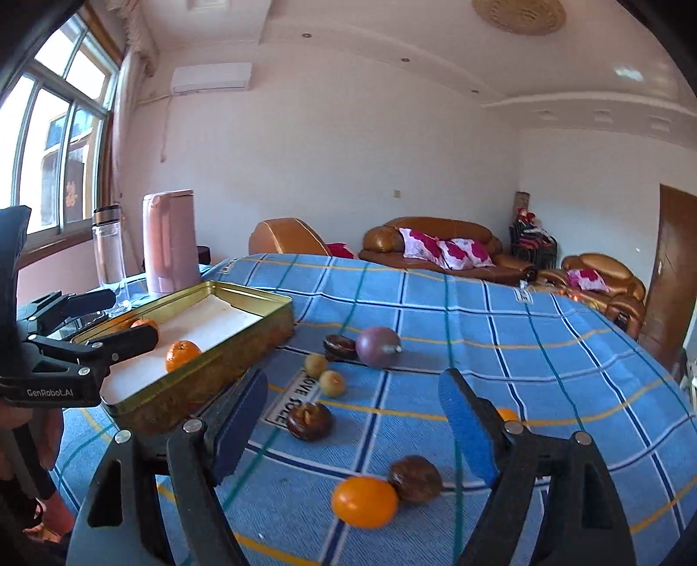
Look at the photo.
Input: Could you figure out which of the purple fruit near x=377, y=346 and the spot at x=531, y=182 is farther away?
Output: The spot at x=531, y=182
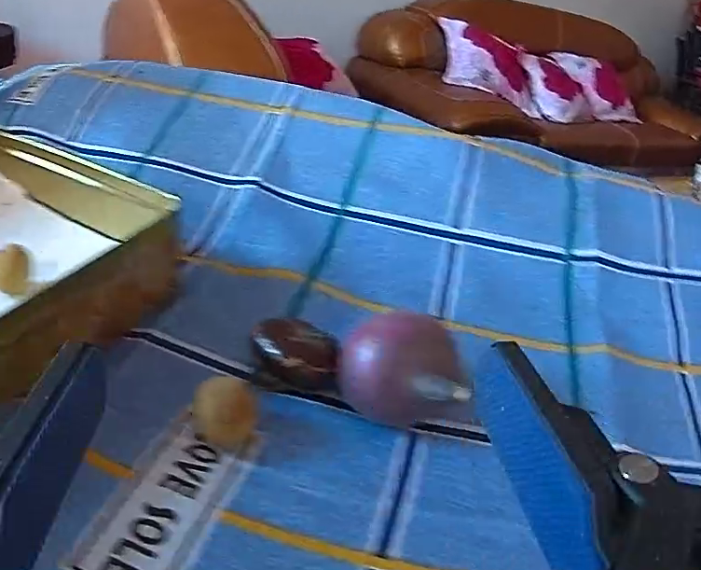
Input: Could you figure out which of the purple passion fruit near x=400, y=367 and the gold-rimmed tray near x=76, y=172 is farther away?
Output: The gold-rimmed tray
